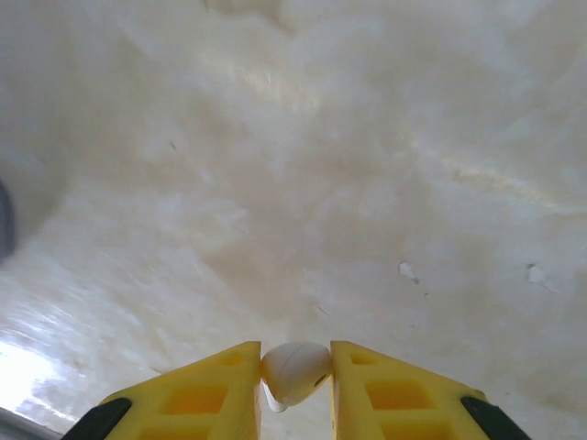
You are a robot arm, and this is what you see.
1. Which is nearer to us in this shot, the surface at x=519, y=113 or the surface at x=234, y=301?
The surface at x=519, y=113
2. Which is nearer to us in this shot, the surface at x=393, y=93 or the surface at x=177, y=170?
The surface at x=393, y=93
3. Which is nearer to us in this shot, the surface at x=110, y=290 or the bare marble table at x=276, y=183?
The bare marble table at x=276, y=183
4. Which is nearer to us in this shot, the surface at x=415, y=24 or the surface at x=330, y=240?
The surface at x=415, y=24
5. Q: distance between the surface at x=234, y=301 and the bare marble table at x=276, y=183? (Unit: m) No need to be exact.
0.06 metres
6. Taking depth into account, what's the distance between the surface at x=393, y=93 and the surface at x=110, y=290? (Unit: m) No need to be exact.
0.16 metres
